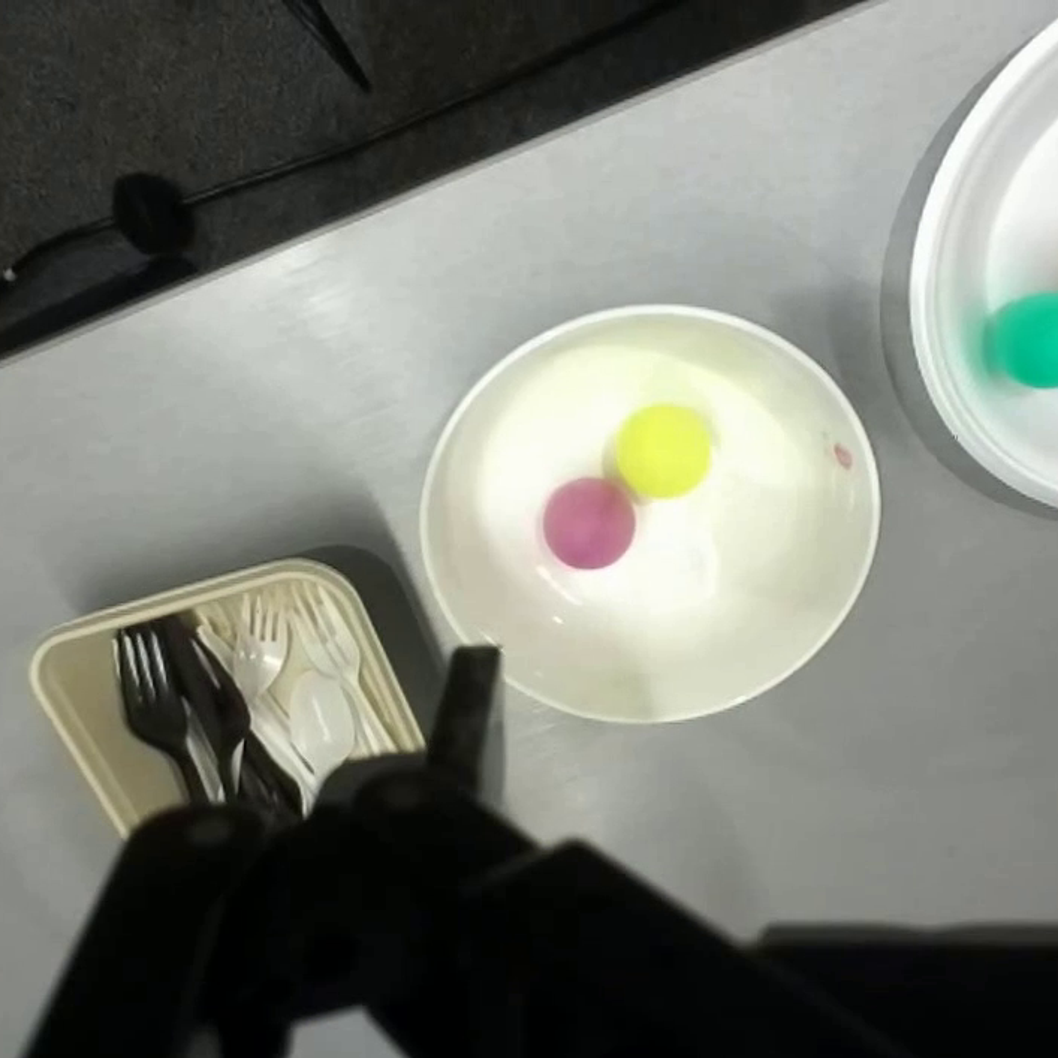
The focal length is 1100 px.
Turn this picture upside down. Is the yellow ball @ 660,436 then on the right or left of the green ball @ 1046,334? Right
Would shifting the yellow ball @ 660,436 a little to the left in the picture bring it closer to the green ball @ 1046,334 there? No
